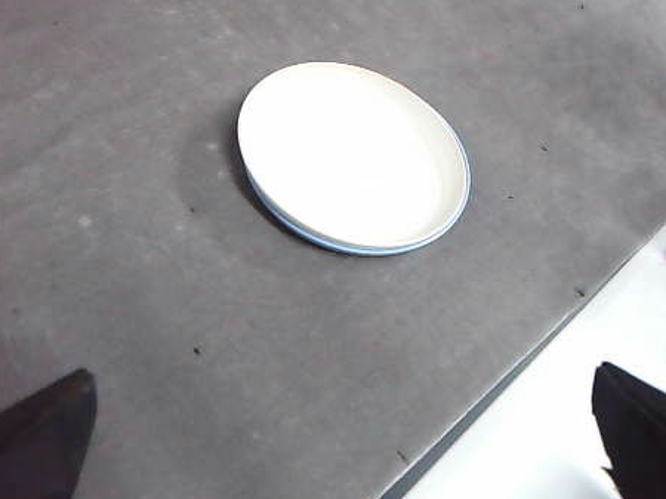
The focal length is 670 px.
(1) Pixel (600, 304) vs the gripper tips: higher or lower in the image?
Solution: higher
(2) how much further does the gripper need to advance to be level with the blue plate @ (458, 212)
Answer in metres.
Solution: 0.420
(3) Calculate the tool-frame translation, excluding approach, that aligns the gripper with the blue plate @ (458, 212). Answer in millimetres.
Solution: right: 91; down: 116
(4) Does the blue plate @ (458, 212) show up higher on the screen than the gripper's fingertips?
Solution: yes
